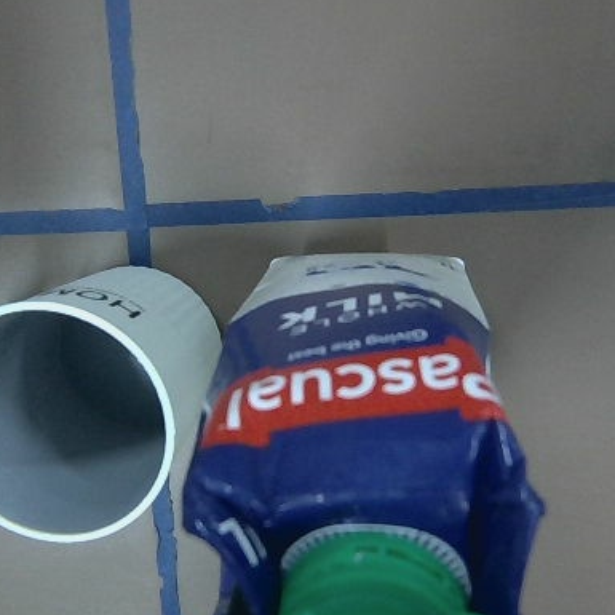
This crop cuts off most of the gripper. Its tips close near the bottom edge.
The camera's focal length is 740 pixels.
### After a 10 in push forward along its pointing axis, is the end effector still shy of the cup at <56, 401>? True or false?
False

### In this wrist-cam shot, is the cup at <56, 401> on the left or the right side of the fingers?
Left

